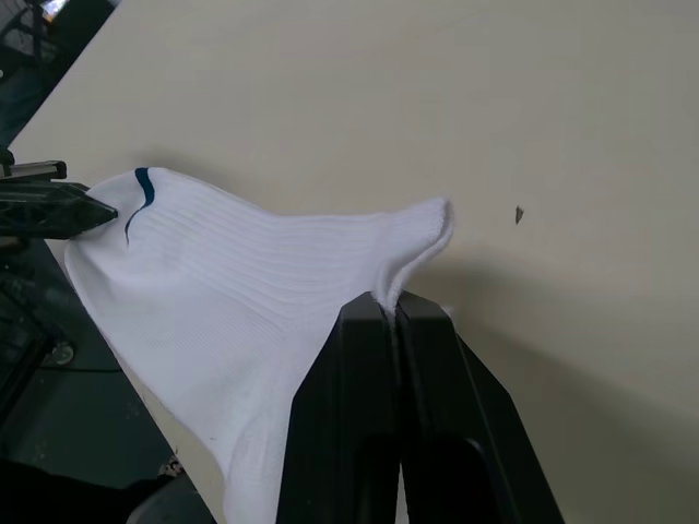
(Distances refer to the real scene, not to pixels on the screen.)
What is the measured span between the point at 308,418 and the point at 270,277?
0.100 metres

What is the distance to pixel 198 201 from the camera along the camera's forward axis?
0.211 m

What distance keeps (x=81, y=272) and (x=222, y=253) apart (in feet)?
0.316

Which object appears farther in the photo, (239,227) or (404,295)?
(239,227)

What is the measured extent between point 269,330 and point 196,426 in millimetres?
43

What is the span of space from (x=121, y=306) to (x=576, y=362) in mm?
196

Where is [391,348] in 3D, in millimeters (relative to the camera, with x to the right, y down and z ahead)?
(7, 15, 72)

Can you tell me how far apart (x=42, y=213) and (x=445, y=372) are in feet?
0.790

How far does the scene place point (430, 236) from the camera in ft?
0.327

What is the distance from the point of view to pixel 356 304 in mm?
82

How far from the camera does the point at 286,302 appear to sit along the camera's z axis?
0.144 m

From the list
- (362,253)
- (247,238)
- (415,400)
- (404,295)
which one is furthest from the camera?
(247,238)

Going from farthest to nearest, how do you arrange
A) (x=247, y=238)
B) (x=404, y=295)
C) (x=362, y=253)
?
(x=247, y=238)
(x=362, y=253)
(x=404, y=295)

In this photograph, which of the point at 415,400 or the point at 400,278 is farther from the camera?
the point at 400,278

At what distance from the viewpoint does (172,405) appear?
0.535 feet

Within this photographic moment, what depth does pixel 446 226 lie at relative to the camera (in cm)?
10.5

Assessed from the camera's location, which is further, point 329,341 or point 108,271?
point 108,271

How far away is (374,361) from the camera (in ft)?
0.219

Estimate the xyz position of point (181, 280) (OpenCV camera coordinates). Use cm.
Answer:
(-7.8, 1.0, 19.6)

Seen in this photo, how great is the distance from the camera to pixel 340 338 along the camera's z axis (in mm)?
71

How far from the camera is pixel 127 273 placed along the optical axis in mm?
214

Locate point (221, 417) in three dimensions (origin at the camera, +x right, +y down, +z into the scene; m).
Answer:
(-0.042, 0.051, 0.138)

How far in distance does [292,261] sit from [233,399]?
50mm
